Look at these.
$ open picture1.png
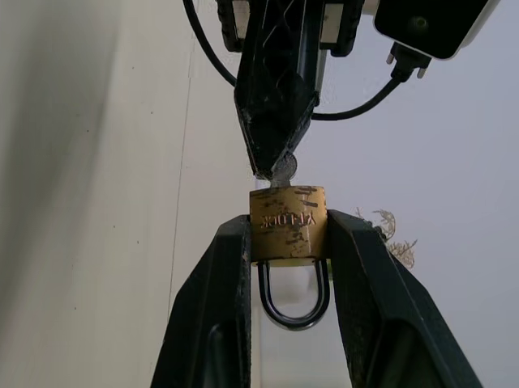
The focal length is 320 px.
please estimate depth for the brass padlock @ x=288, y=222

3.6 in

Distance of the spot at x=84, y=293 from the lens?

7.8 in

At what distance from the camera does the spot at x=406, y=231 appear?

24.4 in

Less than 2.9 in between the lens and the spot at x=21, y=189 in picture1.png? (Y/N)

N

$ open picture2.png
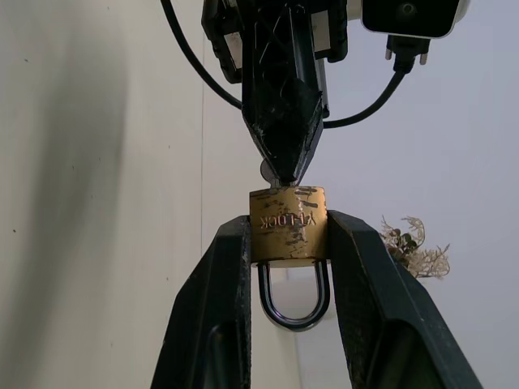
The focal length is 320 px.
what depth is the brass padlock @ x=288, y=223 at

3.8 in

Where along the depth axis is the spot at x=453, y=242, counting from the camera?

23.5 in

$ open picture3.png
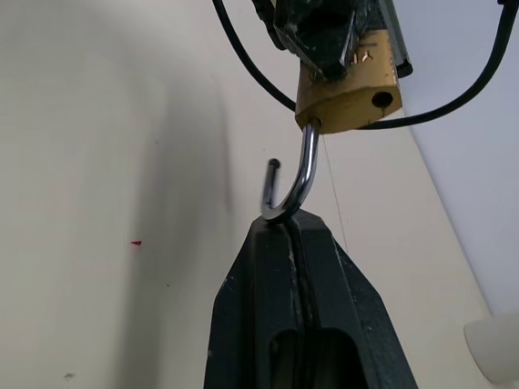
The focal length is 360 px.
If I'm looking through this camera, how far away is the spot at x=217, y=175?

11.3 in

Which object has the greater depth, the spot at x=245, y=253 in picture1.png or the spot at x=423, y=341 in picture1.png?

The spot at x=245, y=253 in picture1.png

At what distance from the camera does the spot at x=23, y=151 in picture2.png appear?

6.1 in

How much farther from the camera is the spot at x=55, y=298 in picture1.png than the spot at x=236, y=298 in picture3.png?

4.2 in

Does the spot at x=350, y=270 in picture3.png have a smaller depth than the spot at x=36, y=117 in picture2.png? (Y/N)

Y

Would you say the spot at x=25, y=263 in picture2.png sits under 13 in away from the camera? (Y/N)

Y

